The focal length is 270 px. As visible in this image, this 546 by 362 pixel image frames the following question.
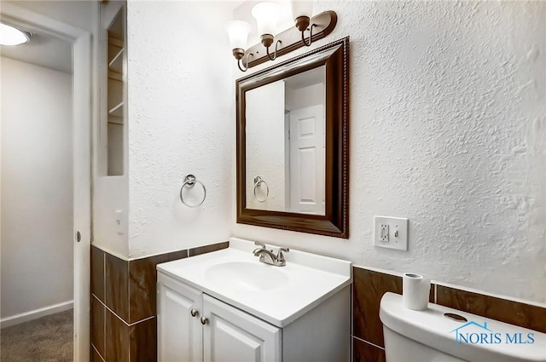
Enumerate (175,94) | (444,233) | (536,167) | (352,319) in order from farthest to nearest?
(175,94) → (352,319) → (444,233) → (536,167)

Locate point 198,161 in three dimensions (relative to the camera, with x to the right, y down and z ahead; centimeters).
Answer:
(-39, -10, 142)

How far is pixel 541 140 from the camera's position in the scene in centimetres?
72

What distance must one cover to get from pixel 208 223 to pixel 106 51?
1.07m

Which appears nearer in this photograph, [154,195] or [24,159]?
[154,195]

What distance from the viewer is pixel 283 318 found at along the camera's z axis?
753 millimetres

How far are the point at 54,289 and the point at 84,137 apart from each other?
66.9 inches

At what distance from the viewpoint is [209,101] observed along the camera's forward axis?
1.47 meters

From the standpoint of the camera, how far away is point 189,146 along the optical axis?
1377 mm

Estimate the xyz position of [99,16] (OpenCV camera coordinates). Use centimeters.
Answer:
(-94, -89, 145)

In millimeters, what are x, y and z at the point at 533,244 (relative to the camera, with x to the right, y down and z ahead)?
(715, 175, 734)

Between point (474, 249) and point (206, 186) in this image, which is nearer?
point (474, 249)

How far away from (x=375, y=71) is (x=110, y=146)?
133 cm

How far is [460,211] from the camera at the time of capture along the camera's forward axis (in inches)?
33.4

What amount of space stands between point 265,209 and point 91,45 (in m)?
1.31

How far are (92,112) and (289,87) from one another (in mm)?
1100

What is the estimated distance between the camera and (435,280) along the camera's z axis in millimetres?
896

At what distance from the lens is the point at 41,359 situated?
1726 mm

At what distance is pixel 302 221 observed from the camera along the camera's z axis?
1236mm

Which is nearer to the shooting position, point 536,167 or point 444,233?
point 536,167

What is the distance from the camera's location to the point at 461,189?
84 cm

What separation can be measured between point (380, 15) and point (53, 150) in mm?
2668

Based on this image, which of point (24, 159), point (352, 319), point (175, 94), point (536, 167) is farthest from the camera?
point (24, 159)
